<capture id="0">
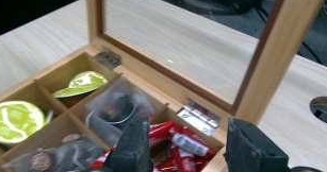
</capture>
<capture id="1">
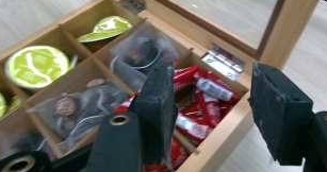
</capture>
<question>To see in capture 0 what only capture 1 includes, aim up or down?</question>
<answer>down</answer>
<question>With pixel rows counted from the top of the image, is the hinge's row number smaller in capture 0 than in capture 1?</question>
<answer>no</answer>
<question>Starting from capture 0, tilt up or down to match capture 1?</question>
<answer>down</answer>
